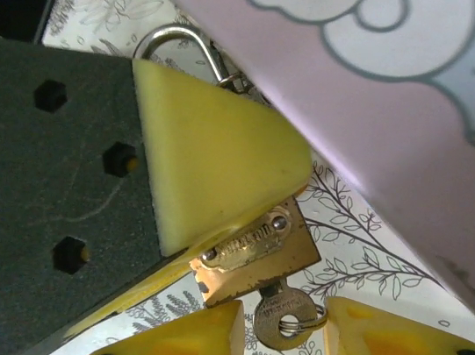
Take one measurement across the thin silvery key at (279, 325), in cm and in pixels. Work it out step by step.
Real size ≈ 1.6 cm
Endpoints: (270, 347), (294, 289)
Size in pixels = √((294 − 270)² + (347 − 289)²) = 63 px
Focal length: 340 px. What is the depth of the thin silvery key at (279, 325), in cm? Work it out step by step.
Depth = focal length × real size / size in pixels = 340 × 1.6 / 63 = 8.6 cm
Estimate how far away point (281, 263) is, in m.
0.080
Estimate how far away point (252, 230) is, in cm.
7.9
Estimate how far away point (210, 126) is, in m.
0.063
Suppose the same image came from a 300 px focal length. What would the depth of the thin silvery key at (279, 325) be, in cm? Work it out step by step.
Depth = focal length × real size / size in pixels = 300 × 1.6 / 63 = 7.6 cm
